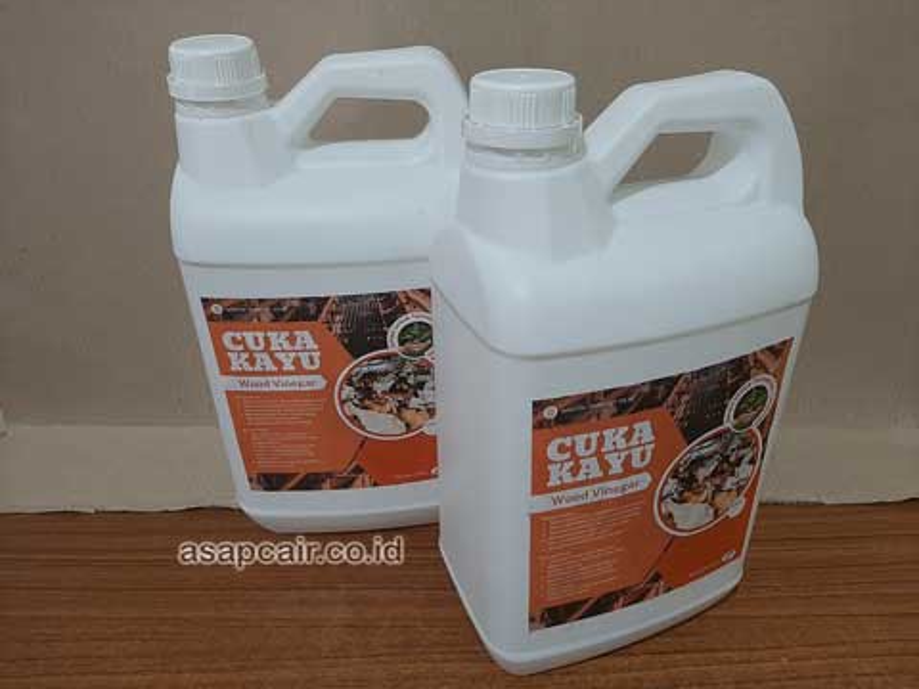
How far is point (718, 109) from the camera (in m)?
0.341
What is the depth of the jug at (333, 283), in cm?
49.4
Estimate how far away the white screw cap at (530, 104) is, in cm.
31.6
